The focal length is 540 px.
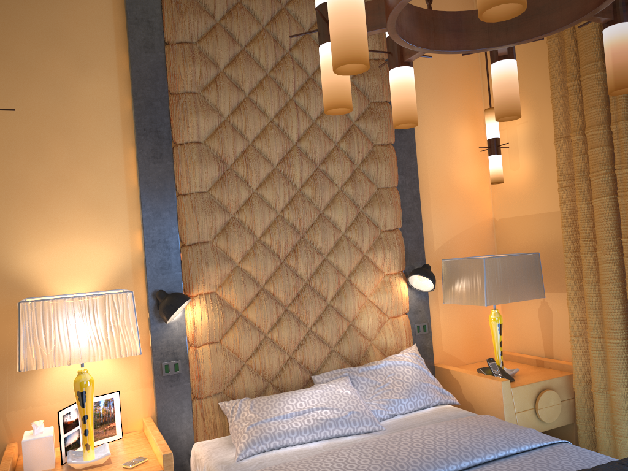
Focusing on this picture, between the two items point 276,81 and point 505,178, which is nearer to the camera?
point 276,81

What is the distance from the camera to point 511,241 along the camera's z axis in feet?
13.2

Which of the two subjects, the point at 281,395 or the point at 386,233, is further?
the point at 386,233

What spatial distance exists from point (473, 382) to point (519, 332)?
78cm

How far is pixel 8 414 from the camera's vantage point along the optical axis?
9.10 feet

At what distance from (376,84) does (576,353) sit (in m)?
2.14

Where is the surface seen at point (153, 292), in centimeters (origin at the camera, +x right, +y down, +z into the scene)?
(-90, 26, 305)

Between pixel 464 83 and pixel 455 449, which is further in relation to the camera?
pixel 464 83

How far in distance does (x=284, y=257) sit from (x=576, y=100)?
1.97 meters

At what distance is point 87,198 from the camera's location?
2.98m

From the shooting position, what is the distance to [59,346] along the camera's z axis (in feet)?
7.75

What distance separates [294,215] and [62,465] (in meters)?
1.82

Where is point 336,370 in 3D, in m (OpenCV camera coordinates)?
(0.14, 0.78, 3.43)

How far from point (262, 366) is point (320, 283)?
24.6 inches

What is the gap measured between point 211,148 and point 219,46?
0.61m

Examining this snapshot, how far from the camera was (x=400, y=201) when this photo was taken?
3741 mm

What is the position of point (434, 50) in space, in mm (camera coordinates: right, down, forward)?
(384, -626, 1734)

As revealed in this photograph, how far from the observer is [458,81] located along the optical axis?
4.10 meters

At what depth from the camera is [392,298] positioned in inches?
143

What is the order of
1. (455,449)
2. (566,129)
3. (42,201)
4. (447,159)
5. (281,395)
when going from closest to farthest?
(455,449) → (42,201) → (281,395) → (566,129) → (447,159)

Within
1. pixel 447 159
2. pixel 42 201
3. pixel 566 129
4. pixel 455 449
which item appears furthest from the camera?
pixel 447 159

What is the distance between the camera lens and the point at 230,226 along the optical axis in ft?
10.6

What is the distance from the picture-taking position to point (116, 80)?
3075 millimetres
